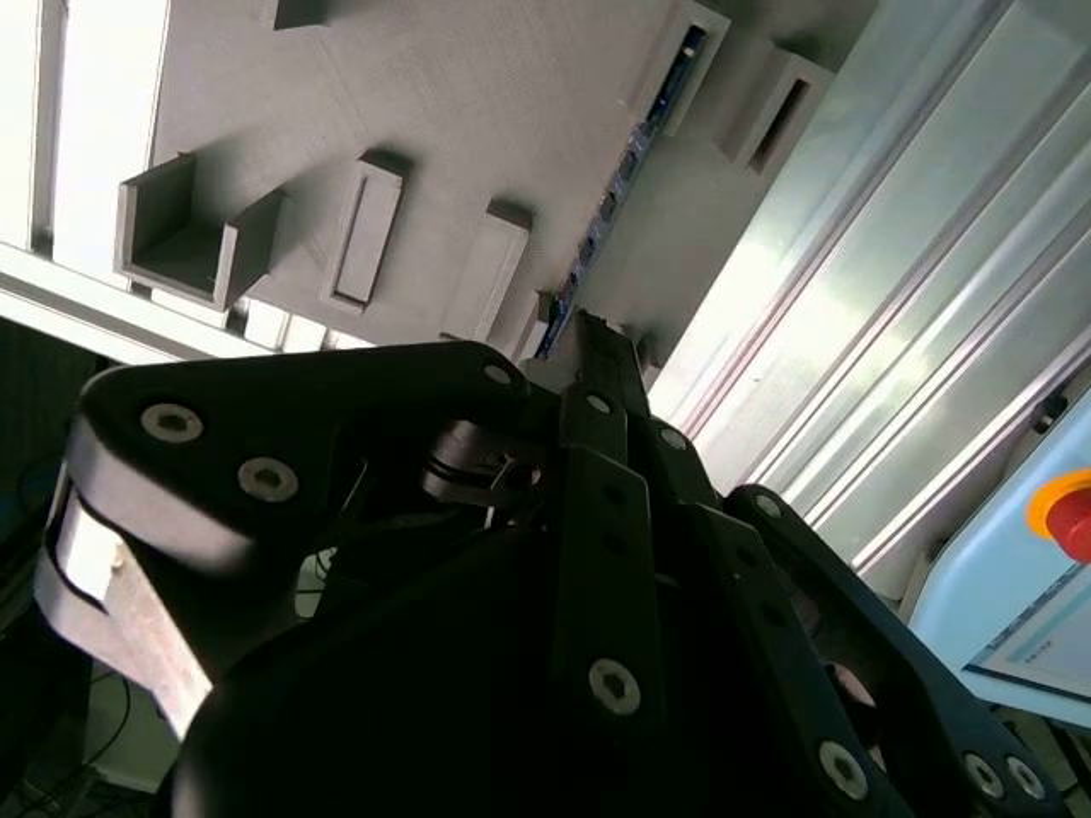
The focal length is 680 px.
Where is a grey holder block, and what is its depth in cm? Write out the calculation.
Location: (179, 254)
Edge pixels: (120, 202), (269, 255)
Span in the image = sqrt((269 - 120)**2 + (255 - 202)**2) = 158 px
Actual span ~ 5.1 cm
Distance = focal length * actual span / span in the image = 680 * 5.1 / 158 = 21.9 cm
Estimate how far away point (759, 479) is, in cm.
31.6
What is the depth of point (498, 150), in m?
0.236
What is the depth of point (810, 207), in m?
0.247
